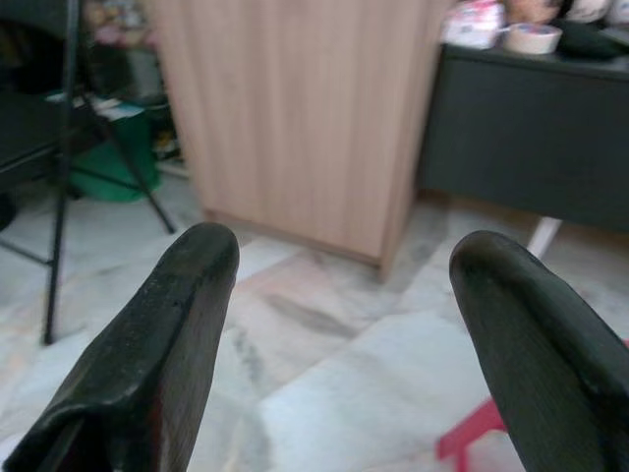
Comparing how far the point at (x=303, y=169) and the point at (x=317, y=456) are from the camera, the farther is the point at (x=303, y=169).
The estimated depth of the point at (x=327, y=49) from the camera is 28.0 inches.
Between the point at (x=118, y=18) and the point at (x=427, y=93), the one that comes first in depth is the point at (x=427, y=93).
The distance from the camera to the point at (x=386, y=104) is 29.0 inches.
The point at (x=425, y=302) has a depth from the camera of 39.7 inches.
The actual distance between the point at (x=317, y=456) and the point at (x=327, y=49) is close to 29.3 inches.
